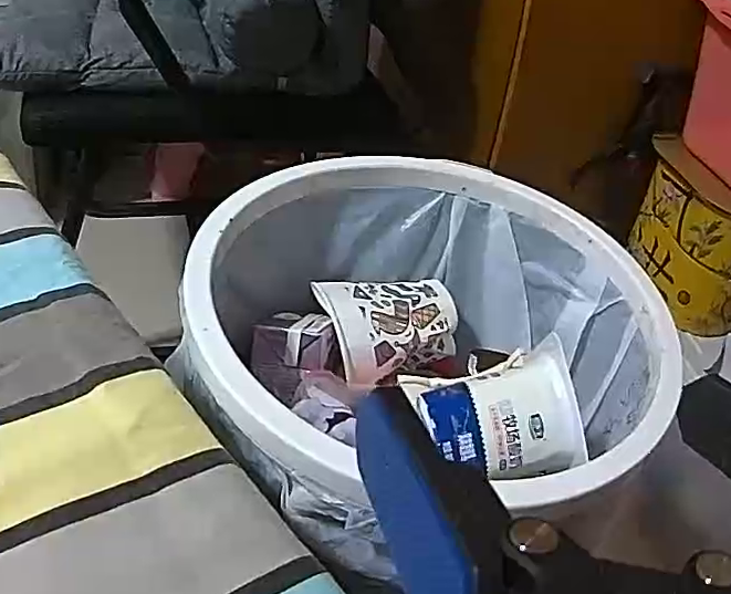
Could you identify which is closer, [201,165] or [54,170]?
[54,170]

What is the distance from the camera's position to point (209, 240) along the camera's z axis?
1.015ft

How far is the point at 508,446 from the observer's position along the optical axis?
10.47 inches

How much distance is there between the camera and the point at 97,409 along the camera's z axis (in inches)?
8.87

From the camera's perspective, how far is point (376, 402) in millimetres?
116

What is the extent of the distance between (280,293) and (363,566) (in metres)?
0.173

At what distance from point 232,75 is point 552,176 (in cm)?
41.5

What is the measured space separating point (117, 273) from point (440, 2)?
64.2 cm

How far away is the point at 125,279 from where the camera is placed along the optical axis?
1027 mm

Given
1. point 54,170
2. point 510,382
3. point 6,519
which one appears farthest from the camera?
point 54,170

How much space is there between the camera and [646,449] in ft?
0.821

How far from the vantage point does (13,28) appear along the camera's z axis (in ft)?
2.050

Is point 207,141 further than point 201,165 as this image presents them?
No

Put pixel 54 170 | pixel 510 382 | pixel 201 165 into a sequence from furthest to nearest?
pixel 201 165 → pixel 54 170 → pixel 510 382

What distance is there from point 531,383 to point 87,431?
0.172 metres

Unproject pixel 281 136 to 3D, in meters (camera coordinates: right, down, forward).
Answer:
(-0.086, -0.168, 0.703)

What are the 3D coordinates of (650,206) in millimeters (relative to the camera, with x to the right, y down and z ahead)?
(371, -102, 816)

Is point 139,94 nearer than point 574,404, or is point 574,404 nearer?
point 574,404

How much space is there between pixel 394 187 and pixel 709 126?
540 millimetres

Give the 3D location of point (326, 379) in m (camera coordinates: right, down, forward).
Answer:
(-0.019, 0.042, 0.345)

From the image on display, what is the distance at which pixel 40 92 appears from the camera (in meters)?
0.628

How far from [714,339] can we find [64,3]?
89.3 centimetres

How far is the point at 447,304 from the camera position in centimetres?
39.4
